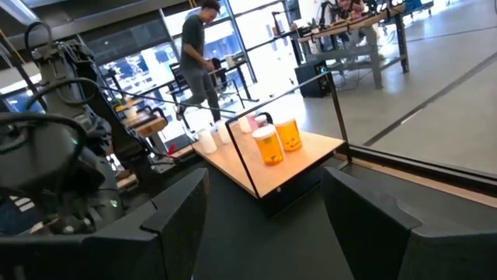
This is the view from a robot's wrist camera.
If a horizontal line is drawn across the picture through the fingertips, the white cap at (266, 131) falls above it.
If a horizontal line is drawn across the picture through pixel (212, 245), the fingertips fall above it.
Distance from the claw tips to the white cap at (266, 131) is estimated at 15 in.
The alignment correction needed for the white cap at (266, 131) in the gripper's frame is 1 in right and 4 in down.
